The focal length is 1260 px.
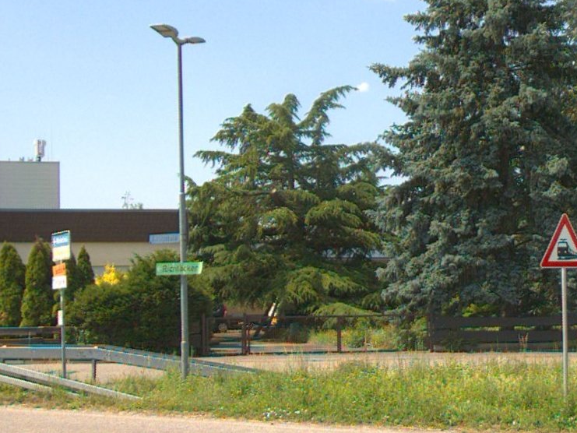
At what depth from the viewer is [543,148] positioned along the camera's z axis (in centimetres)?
3523

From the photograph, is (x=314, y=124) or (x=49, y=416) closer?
(x=49, y=416)

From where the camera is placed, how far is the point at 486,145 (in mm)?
38362

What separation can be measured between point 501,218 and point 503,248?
0.86m

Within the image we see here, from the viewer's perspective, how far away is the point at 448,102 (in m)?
35.4

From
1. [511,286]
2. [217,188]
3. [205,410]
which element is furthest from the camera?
[217,188]

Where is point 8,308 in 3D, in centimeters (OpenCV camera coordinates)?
(-780, 247, 3633)

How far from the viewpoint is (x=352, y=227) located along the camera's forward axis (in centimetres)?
6013

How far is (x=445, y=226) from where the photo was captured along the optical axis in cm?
3529

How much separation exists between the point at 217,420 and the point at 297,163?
4043 cm

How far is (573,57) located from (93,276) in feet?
51.7

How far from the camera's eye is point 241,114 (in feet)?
196

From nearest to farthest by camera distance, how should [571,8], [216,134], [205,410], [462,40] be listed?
1. [205,410]
2. [462,40]
3. [571,8]
4. [216,134]

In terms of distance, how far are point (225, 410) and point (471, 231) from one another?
17.9 meters

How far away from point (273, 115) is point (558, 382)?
43884mm

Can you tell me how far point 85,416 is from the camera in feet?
65.3

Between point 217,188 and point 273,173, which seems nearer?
point 217,188

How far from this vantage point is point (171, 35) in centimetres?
2216

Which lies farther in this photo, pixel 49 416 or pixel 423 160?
pixel 423 160

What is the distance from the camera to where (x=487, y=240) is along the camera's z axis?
34.8 metres

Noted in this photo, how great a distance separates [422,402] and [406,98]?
22.0 meters

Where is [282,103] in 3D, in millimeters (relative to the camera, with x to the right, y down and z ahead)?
(-244, -5192, 61772)

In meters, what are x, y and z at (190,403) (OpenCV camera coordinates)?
(-1.53, 2.80, 19.98)
